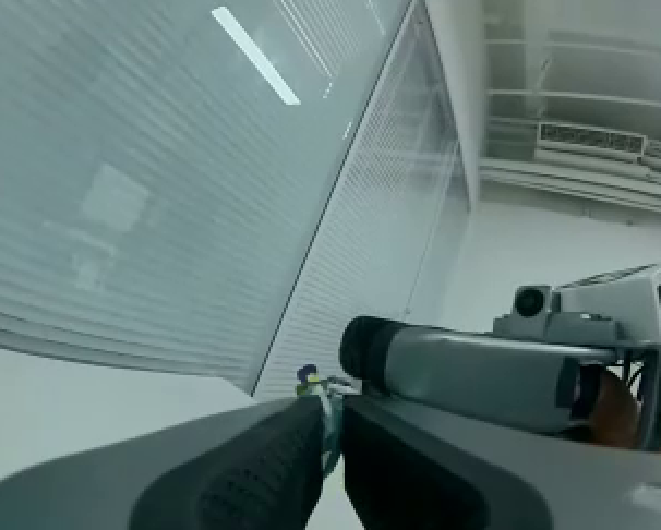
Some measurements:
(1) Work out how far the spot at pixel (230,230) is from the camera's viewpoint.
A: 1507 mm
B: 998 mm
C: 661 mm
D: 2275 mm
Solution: C: 661 mm
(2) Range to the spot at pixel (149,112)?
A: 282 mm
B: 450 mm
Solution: B: 450 mm
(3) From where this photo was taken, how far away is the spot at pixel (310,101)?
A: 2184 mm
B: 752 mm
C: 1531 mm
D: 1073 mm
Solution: B: 752 mm
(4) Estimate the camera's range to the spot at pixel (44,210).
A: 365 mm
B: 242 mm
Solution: A: 365 mm
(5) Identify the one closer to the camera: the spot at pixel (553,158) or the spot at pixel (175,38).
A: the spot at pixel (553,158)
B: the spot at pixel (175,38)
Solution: B: the spot at pixel (175,38)
